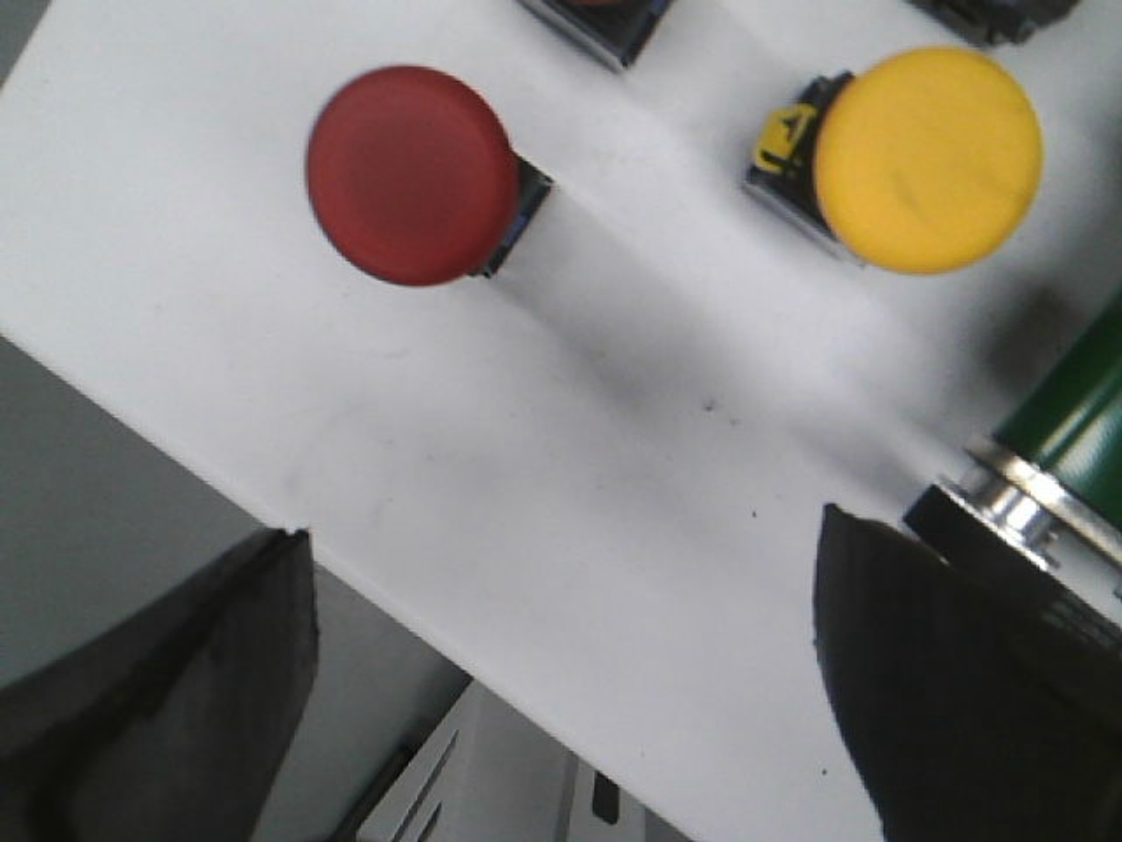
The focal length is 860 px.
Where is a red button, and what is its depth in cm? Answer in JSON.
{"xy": [411, 156], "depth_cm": 15.5}
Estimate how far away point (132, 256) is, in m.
0.24
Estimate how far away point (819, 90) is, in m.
0.20
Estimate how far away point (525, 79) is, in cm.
22.3
